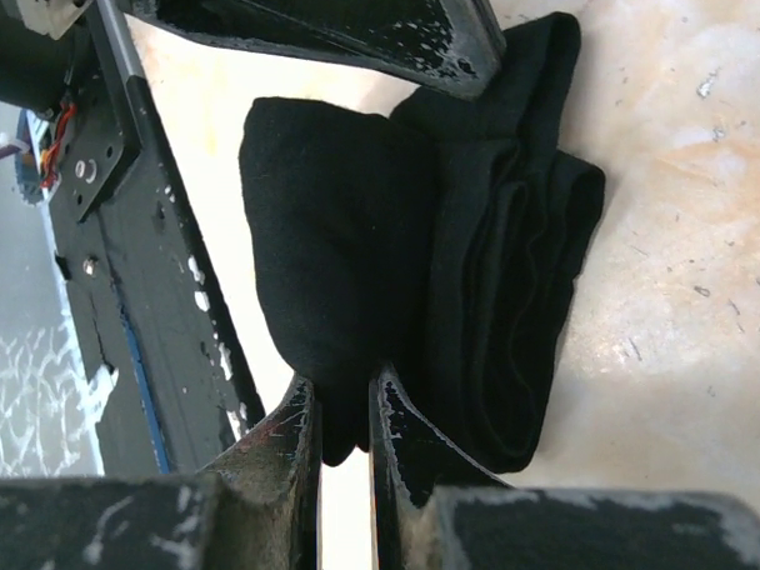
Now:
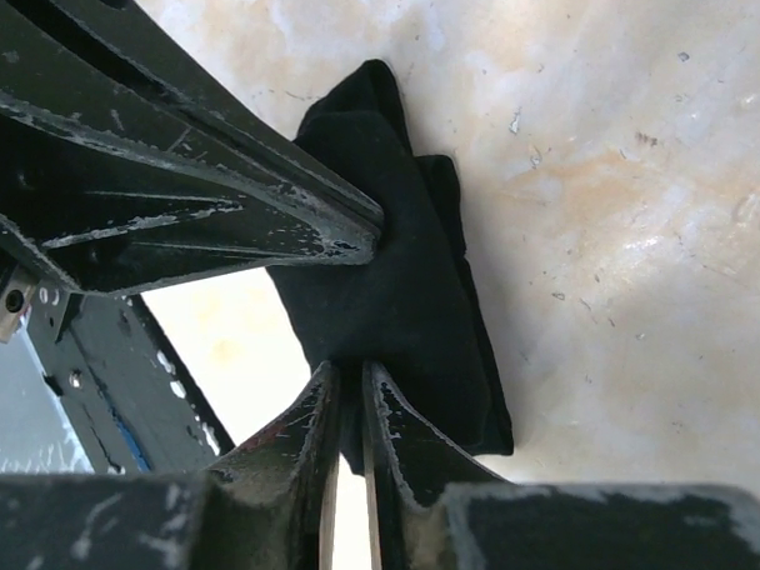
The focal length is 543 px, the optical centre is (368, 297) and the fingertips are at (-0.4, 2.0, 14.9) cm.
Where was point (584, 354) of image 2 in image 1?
[715, 362]
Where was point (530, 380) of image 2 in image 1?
[637, 379]
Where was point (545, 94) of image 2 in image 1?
[758, 58]
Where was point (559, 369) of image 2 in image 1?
[677, 373]
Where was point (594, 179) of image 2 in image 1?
out of view
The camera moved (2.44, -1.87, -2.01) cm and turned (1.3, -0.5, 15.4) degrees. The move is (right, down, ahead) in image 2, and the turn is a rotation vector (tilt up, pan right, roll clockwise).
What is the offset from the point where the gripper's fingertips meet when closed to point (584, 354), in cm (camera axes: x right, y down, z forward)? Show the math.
In image 1: (715, 362)
Lens distortion: small
With the camera's turn undone = (715, 362) rotated by (-1.3, 0.5, -15.4) degrees = (729, 279)
Parallax in x = 729 - 584 = 145 px
Pixels from centre = 729 - 368 = 361 px
Depth = (focal length · move right - pixels from centre · move ahead) / parallax = (543 · 2.44 - 361 · (-2.01)) / 145 = (1324.92 - (-725.61)) / 145 = 2050.53 / 145 = 14.1 cm
Right of the camera = (x - centre x) · depth / focal length = (584 - 368) · 14.1 / 543 = 5.6 cm
Down from the camera = (y - centre y) · depth / focal length = (354 - 297) · 14.1 / 543 = 1.5 cm
Offset = (right, down, depth) - fingertips = (5.6, 1.5, 14.1) - (-0.4, 2.0, 14.9) = (6.0, -0.5, -0.8) cm
Between the fingers? no
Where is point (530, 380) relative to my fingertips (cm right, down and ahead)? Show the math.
In image 1: (637, 379)
Lens distortion: small
With the camera's turn undone = (637, 379) rotated by (-1.3, 0.5, -15.4) degrees = (657, 316)
Parallax in x = 657 - 530 = 127 px
Pixels from centre = 657 - 368 = 289 px
Depth = (focal length · move right - pixels from centre · move ahead) / parallax = (543 · 2.44 - 289 · (-2.01)) / 127 = (1324.92 - (-580.89)) / 127 = 1905.81 / 127 = 15.0 cm
Right of the camera = (x - centre x) · depth / focal length = (530 - 368) · 15.0 / 543 = 4.5 cm
Down from the camera = (y - centre y) · depth / focal length = (380 - 297) · 15.0 / 543 = 2.3 cm
Offset = (right, down, depth) - fingertips = (4.5, 2.3, 15.0) - (-0.4, 2.0, 14.9) = (4.9, 0.3, 0.1) cm
Between the fingers? maybe
